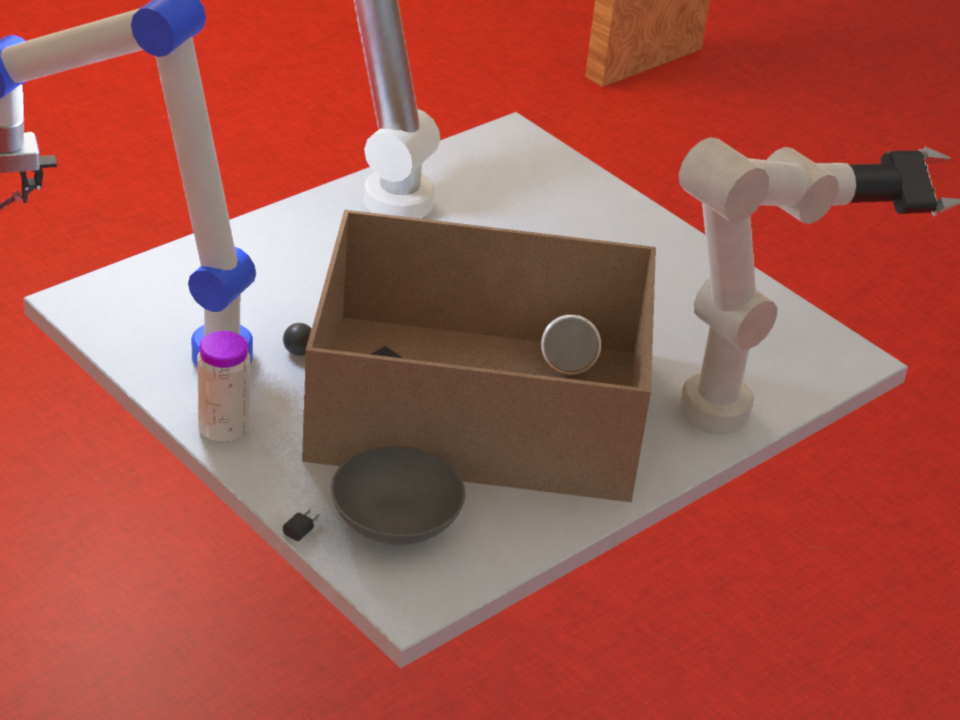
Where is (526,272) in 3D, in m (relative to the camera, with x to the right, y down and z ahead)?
(0.060, -0.113, 2.482)

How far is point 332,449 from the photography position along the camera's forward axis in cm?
230.5

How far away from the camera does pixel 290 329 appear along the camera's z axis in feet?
8.080

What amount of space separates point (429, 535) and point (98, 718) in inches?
39.38

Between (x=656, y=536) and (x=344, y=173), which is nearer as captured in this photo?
(x=656, y=536)

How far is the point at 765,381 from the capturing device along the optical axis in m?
2.524

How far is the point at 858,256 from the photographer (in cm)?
414.7

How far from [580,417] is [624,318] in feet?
1.000

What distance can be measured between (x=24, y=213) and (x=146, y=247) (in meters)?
0.282

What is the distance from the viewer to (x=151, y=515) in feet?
10.899

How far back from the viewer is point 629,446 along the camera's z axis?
2.260m

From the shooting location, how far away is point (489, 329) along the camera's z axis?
2.542 metres

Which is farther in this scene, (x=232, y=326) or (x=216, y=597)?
(x=216, y=597)

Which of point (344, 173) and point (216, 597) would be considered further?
point (344, 173)

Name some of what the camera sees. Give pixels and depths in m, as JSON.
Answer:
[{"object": "jar", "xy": [571, 344], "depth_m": 2.357}, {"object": "ball", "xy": [296, 338], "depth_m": 2.456}]

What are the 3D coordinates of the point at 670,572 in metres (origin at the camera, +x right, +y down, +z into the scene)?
(0.328, 0.366, 3.317)

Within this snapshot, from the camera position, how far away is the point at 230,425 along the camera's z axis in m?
2.317

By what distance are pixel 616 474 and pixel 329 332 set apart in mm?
405
